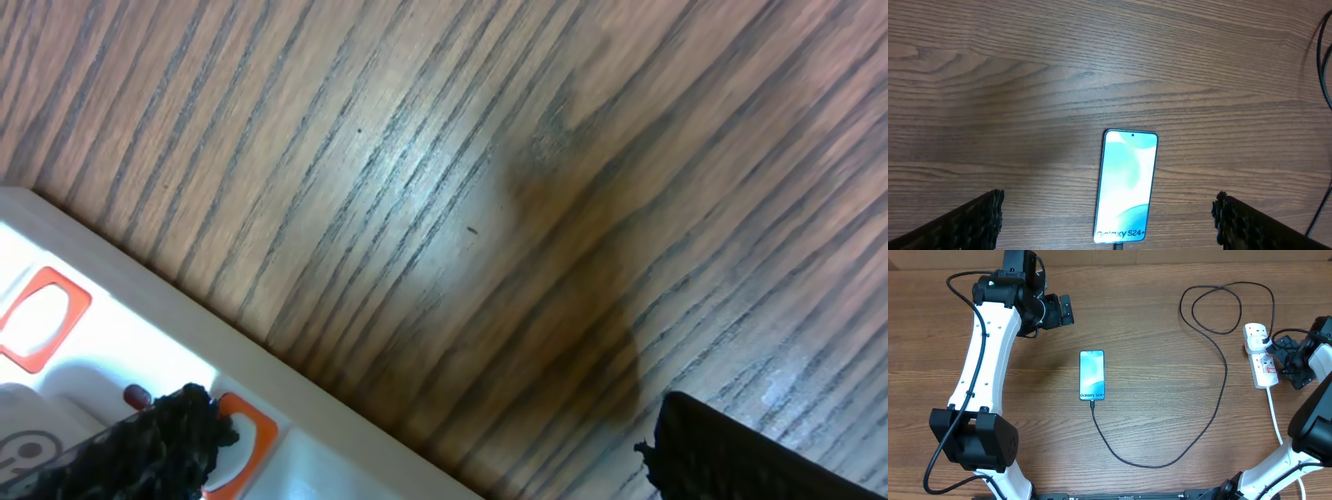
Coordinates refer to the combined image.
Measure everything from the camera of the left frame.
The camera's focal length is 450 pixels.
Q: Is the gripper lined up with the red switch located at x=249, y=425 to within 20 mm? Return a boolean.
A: False
